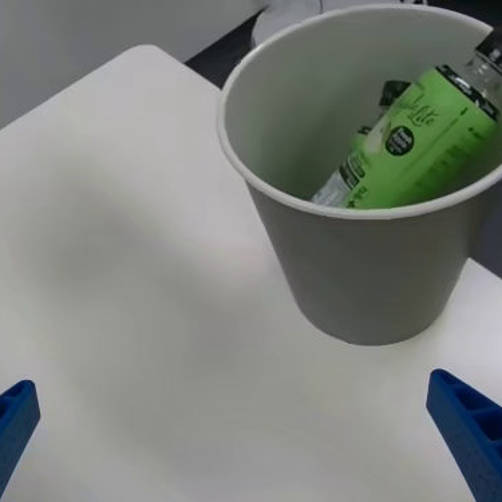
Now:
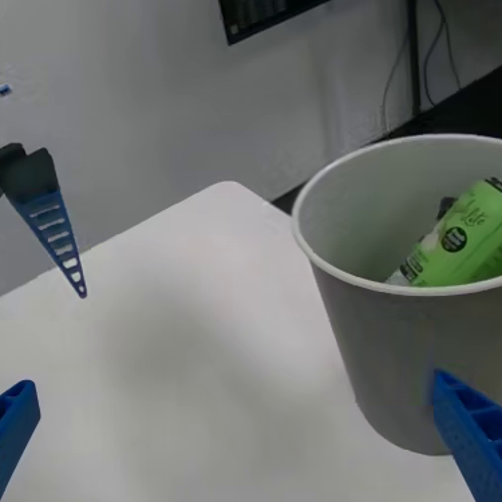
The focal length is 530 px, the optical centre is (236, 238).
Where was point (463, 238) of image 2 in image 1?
[410, 140]
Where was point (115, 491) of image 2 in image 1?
[53, 405]
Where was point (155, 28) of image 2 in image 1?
out of view
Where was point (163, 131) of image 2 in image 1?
out of view
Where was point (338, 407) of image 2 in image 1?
[274, 303]
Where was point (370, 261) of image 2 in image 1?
[305, 151]
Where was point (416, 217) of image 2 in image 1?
[356, 101]
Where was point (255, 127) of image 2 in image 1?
out of view
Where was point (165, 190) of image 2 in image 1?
[78, 48]
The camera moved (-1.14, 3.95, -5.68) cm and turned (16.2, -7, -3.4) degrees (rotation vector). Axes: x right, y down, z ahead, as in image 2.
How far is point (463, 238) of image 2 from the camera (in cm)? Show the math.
Match in image 1: (410, 140)
Lens distortion: small
Without the rotation = (410, 140) rotated by (-16.2, 7, 3.4) degrees = (485, 303)
Disparity in y = 303 - 238 = 65 px
Pixels from centre = 303 - 238 = 65 px
Depth = (focal length * move down - pixels from centre * move ahead) / disparity = (530 * 3.95 - 65 * (-5.68)) / 65 = (2093.5 - (-369.2)) / 65 = 2462.7 / 65 = 37.9 cm
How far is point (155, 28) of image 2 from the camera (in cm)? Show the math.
Match in image 1: out of view, so can't triangulate
Depth by eye ~ 165.1 cm
